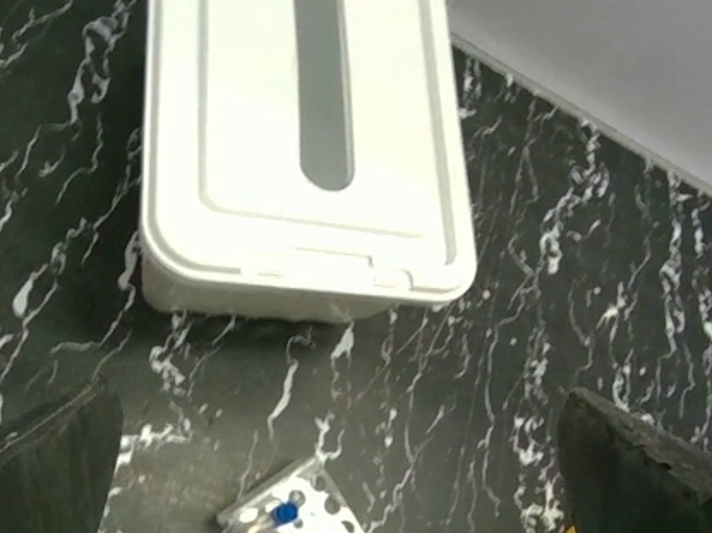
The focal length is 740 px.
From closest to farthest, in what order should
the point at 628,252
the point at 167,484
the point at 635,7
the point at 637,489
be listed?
the point at 637,489, the point at 167,484, the point at 635,7, the point at 628,252

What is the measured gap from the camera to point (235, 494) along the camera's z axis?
520 millimetres

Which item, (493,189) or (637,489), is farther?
(493,189)

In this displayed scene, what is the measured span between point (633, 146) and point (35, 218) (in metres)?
0.632

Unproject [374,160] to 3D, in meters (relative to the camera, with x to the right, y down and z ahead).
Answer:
(0.012, -0.067, 0.476)

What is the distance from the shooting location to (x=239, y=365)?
1.813 ft

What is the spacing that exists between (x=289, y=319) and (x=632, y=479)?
1.554 ft

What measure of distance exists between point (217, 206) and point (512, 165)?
0.410m

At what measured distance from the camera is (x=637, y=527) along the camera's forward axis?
0.107m

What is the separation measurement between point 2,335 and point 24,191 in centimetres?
10.7

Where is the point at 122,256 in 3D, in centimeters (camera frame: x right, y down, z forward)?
(-17.1, -0.7, 54.3)

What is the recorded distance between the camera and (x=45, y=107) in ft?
1.828

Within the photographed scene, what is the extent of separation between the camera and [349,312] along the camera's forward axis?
55.6 cm

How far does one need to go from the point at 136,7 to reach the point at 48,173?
0.173m

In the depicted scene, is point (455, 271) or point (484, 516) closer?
point (455, 271)

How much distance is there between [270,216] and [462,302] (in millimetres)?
279

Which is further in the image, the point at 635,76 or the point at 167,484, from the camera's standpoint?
the point at 635,76

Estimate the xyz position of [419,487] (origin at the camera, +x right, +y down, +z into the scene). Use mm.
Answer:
(51, 176, 581)

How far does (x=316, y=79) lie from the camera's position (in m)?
0.478

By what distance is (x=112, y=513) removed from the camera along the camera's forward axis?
479 millimetres

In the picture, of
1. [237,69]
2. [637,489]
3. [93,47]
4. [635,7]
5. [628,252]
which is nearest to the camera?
[637,489]

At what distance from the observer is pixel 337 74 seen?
486 mm

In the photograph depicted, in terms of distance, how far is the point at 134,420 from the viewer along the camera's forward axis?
0.506m
